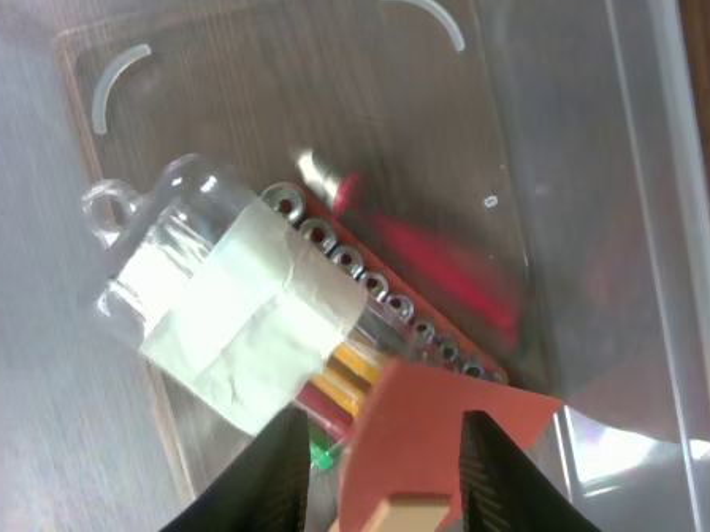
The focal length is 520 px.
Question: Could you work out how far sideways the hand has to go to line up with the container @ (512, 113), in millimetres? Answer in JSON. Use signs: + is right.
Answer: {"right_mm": 54}

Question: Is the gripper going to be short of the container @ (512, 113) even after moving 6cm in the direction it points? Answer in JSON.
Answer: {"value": true}

